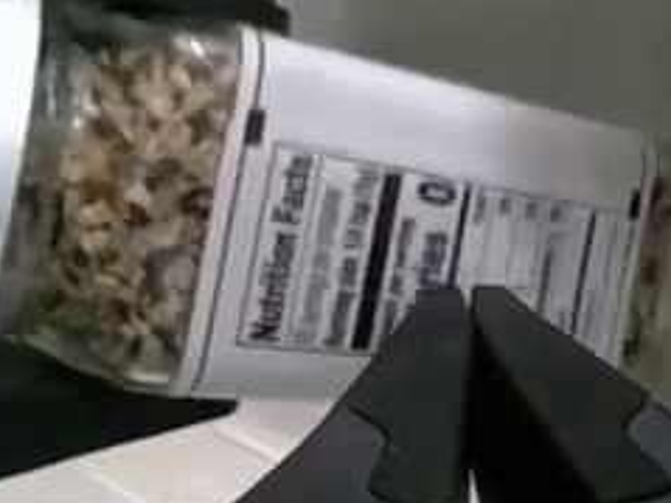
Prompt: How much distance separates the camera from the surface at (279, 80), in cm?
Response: Roughly 10.9 cm from the viewpoint.

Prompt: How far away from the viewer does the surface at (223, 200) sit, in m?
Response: Maybe 0.108 m.

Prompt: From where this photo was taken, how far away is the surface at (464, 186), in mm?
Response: Somewhere near 120 mm.

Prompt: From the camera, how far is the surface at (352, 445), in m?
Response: Its depth is about 0.069 m.

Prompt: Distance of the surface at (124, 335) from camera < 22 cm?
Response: Yes

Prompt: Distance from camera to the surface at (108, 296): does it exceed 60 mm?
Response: Yes

